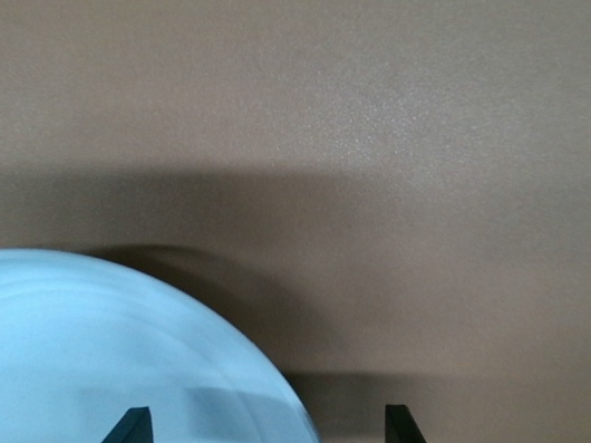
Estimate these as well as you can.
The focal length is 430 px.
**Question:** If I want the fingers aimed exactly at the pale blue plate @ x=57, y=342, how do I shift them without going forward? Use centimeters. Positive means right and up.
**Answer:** [-7.8, 3.0]

